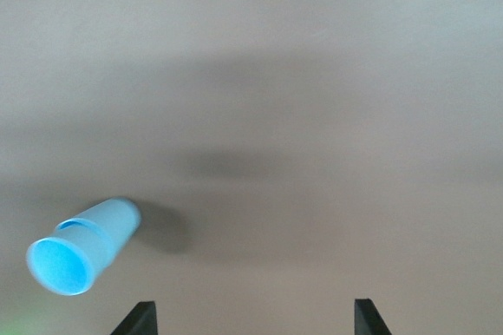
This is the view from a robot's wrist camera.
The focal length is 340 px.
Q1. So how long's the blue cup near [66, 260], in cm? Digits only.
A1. 14.5

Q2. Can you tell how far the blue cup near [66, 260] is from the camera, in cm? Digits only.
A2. 38.3

